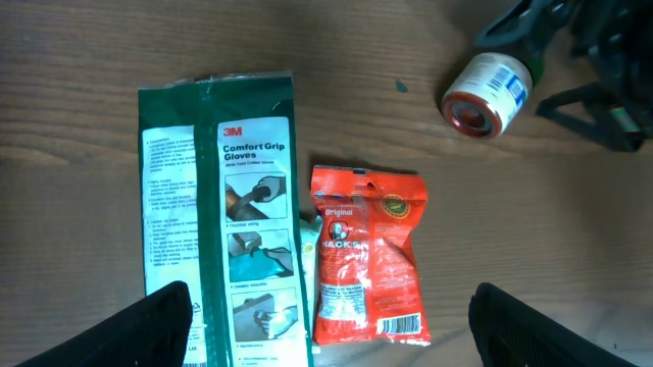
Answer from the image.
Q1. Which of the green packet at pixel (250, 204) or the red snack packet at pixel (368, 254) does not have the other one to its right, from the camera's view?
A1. the red snack packet

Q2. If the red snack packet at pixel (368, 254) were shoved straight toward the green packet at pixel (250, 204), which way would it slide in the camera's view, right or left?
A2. left

